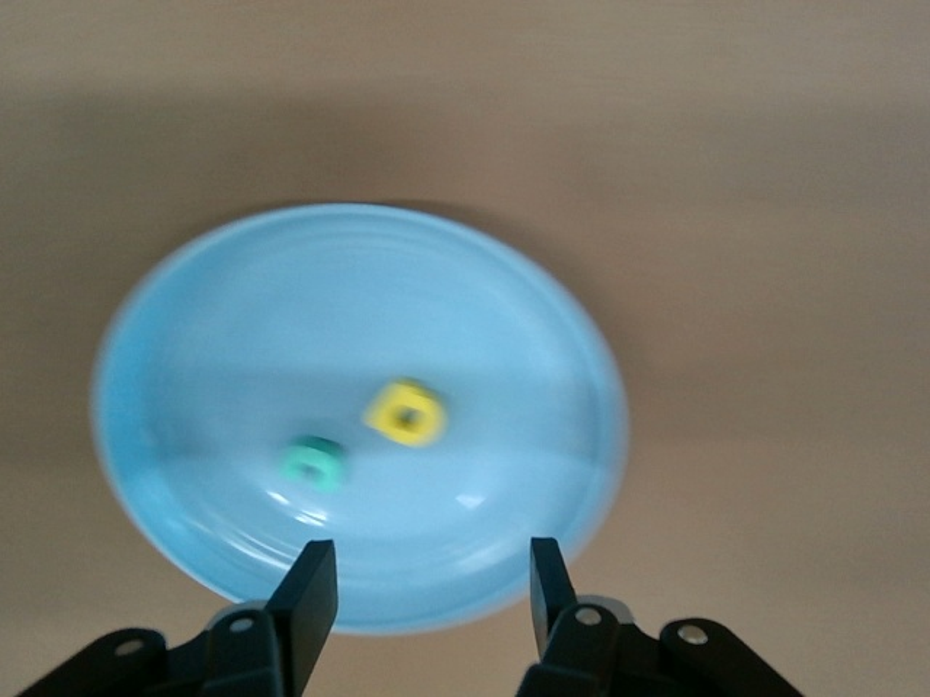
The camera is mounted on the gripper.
Which ways, and how much each, should the gripper shift so its fingertips land on the blue plate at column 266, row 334?
(A) right 7 cm, then up 7 cm, then forward 6 cm
(B) left 7 cm, then up 7 cm, then forward 6 cm
(C) left 7 cm, then down 7 cm, then forward 6 cm
(D) right 7 cm, then down 7 cm, then forward 6 cm
Answer: B
